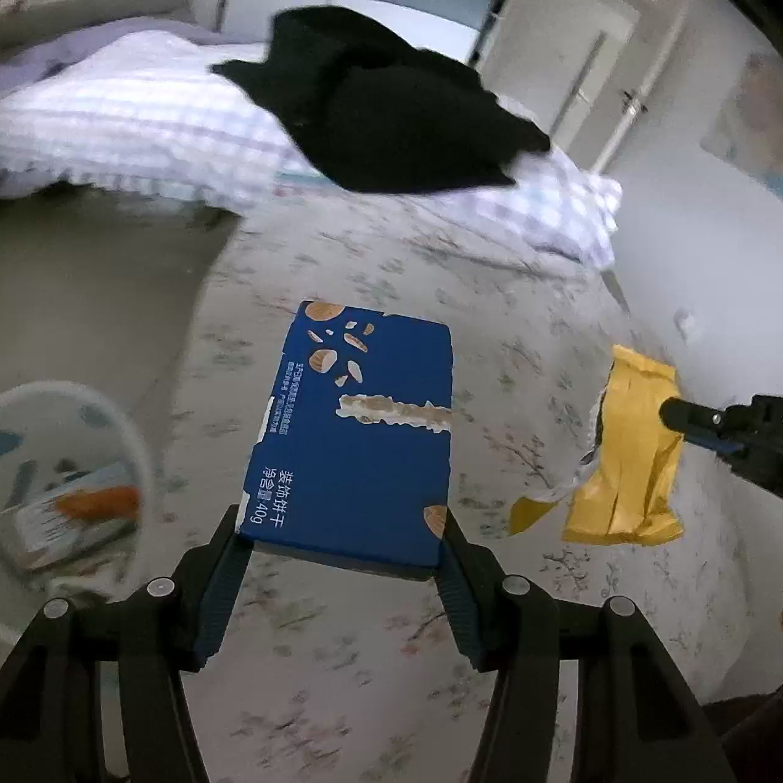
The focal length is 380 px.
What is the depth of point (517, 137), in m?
0.294
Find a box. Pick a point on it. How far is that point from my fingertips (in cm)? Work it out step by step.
Where the fingertips would meet: at (340, 514), depth ≈ 13.1 cm
Box: at (346, 477), depth ≈ 10.5 cm
Forward = object depth - fingertip depth = 10.5 - 13.1 = -2.6 cm
Right of the fingertips ≈ 0.2 cm
Down from the fingertips ≈ -1.8 cm
Total distance = sqrt(forward^2 + right^2 + down^2) = sqrt((-2.6)^2 + 0.2^2 + (-1.8)^2) = 3.2 cm
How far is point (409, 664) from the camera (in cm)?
17.2
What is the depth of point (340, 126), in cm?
34.6
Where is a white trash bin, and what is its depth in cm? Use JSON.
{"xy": [42, 421], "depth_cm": 23.0}
